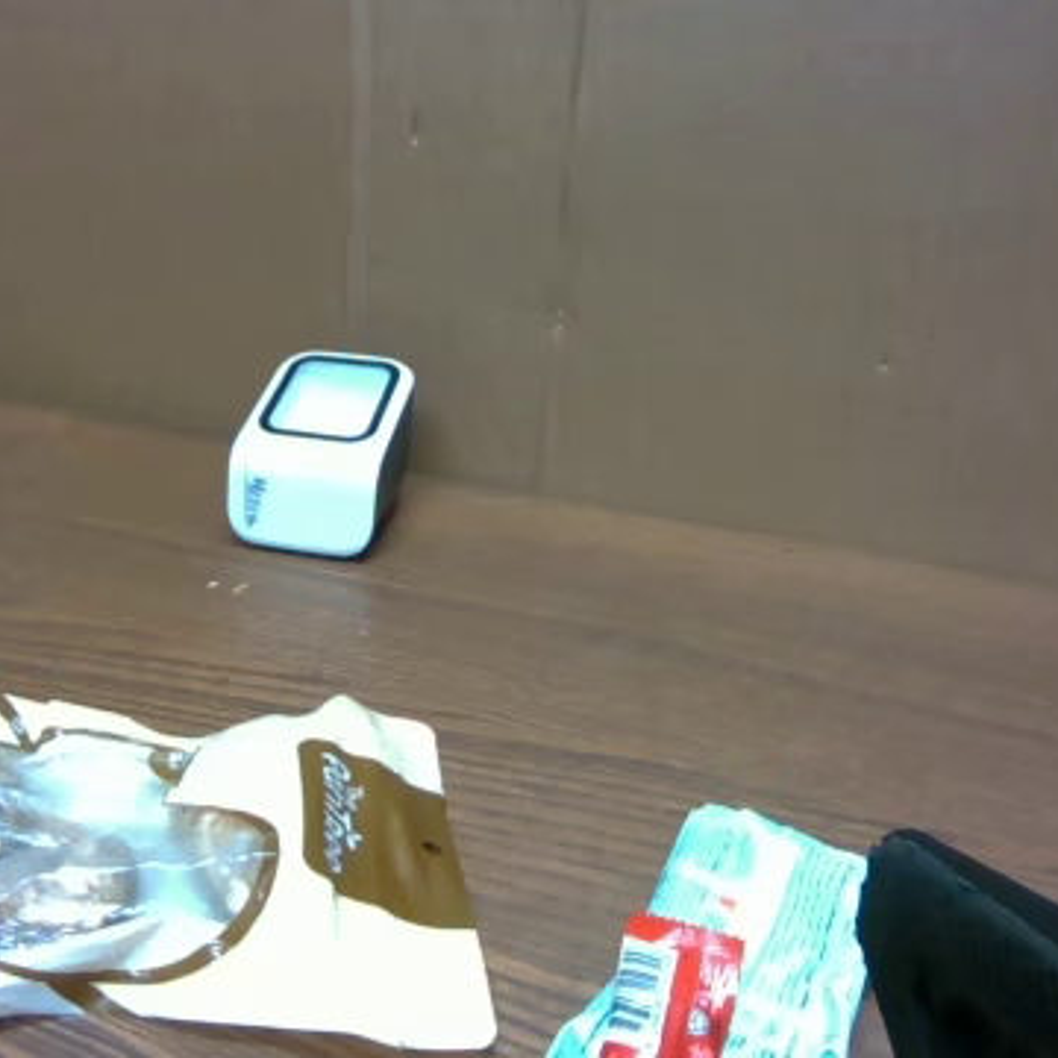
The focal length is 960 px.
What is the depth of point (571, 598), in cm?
52.5
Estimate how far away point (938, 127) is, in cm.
49.7
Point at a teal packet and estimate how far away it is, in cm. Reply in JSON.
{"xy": [759, 883], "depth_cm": 30.4}
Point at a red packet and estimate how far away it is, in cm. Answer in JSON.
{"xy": [683, 959], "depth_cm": 27.8}
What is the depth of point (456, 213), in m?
0.61
